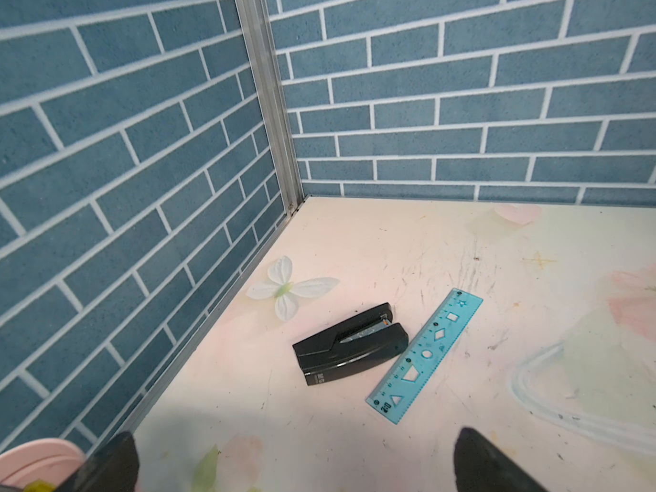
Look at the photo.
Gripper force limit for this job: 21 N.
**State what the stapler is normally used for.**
It is normally used to fasten sheets of paper together with staples.

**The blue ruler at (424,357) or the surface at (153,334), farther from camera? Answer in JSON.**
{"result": "surface at (153,334)"}

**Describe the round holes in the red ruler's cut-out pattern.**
The ruler is actually blue, not red, and its cut-outs come in various shapes.

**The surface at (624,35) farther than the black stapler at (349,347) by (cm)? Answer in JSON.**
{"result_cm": 7.6}

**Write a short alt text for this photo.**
A stapler and a ruler lie side by side on a pale floral surface in front of brick-patterned walls.

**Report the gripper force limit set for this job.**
The gripper force limit is 21 N.

